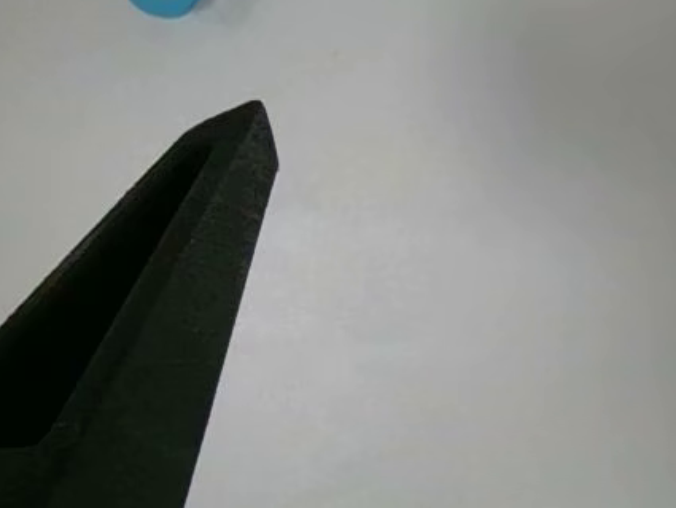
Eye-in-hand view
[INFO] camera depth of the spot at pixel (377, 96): 28 cm
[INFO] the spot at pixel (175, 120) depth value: 29 cm
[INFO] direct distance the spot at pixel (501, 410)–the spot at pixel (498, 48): 10 cm
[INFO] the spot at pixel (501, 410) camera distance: 29 cm
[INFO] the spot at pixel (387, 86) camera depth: 28 cm
